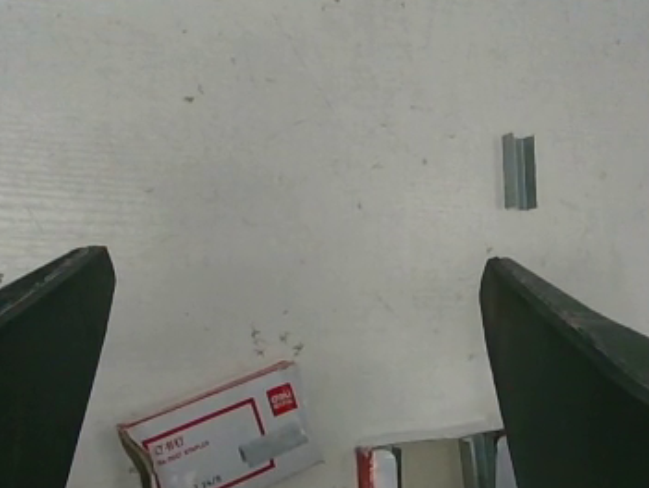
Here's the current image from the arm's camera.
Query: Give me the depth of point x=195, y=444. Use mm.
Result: 262 mm
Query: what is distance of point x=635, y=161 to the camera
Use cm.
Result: 37.8 cm
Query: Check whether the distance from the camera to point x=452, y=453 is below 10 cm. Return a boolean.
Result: false
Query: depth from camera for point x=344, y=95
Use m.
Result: 0.313 m
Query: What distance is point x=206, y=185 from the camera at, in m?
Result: 0.284 m
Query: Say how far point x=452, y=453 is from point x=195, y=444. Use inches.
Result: 4.4 in
